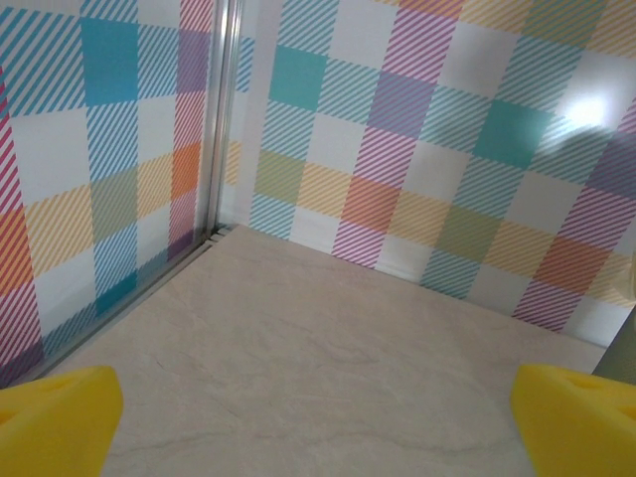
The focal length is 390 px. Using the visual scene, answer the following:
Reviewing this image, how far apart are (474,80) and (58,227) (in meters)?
0.589

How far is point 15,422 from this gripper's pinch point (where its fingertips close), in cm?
5.8

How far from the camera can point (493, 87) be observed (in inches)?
22.62

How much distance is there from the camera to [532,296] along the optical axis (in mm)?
687

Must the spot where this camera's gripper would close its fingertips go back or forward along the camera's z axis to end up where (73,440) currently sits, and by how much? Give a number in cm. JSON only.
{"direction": "back", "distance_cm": 1.7}

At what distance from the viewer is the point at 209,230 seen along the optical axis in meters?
0.784

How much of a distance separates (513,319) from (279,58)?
0.607 metres

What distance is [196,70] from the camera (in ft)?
1.978

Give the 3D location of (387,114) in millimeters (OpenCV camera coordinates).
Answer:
(121, -202, 630)

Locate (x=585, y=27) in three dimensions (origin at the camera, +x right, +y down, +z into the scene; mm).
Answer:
(367, -285, 518)

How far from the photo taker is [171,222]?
0.678 meters

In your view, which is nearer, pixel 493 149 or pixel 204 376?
pixel 204 376

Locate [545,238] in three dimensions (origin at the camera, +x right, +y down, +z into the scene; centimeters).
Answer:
(38.6, -0.3, 64.2)

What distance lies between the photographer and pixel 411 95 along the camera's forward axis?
23.98 inches

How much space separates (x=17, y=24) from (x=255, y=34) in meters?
0.380

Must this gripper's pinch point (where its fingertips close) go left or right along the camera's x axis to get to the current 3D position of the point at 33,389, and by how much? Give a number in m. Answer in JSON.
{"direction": "left", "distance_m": 0.057}

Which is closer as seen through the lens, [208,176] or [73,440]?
[73,440]

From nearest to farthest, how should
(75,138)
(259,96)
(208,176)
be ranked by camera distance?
(75,138) < (259,96) < (208,176)

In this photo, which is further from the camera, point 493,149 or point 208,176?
point 208,176

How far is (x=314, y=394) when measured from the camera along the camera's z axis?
0.458m

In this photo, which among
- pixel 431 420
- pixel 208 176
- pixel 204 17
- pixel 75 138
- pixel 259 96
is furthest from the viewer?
pixel 208 176

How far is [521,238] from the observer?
651mm

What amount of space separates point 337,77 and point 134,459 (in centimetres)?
57.5

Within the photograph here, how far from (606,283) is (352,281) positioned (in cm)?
42.4

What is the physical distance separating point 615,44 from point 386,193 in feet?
1.212

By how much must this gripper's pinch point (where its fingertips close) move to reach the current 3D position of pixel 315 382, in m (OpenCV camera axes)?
(0.003, 0.138, 0.381)

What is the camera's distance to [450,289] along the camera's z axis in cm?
72.2
